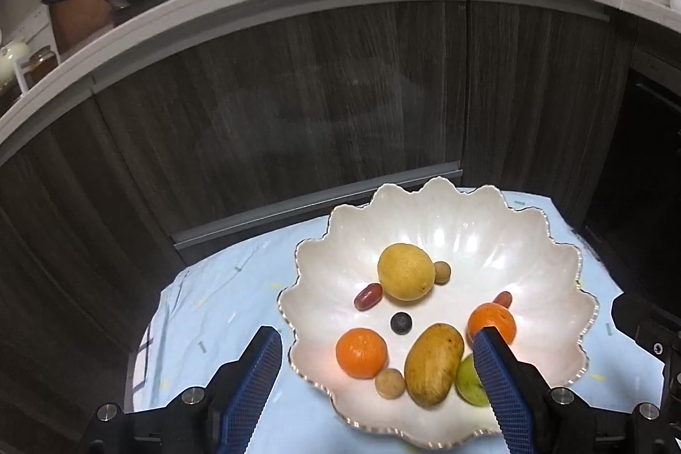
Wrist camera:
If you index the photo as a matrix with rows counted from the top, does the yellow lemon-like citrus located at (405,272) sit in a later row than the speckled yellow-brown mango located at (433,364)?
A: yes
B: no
B
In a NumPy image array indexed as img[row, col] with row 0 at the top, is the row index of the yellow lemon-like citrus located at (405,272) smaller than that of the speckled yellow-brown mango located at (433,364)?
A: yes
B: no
A
